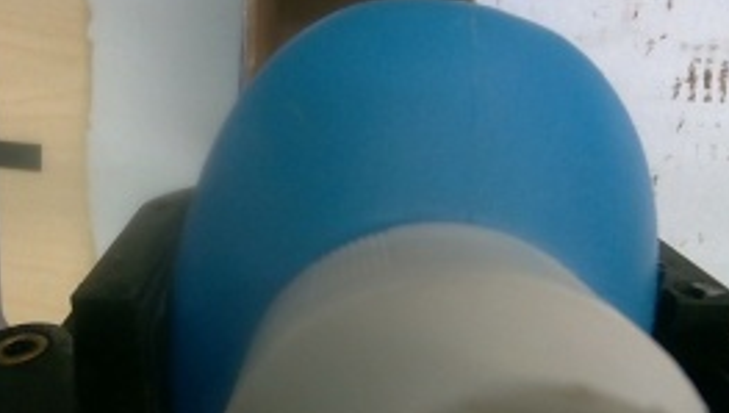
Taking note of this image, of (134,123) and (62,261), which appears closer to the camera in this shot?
(134,123)

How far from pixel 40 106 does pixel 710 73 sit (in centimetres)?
49.0

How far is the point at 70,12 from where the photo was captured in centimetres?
41.6

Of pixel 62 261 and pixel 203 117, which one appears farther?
pixel 62 261

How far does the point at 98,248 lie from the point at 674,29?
1.480ft

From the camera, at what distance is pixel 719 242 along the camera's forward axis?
1.558 feet

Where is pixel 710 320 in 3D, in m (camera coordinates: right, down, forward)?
(0.051, 0.017, 0.094)

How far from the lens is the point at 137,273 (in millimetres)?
88

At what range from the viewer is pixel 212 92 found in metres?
0.426

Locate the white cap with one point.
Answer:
[472, 408]

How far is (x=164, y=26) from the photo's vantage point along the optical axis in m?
0.414

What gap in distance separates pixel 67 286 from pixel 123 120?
0.482ft

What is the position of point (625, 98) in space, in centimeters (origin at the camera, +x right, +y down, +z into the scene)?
(18.5, -7.8, 44.5)

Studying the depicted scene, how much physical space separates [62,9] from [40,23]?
0.020 metres

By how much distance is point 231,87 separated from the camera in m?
0.426

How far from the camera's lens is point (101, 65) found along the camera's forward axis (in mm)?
419

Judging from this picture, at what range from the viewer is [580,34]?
0.433 m
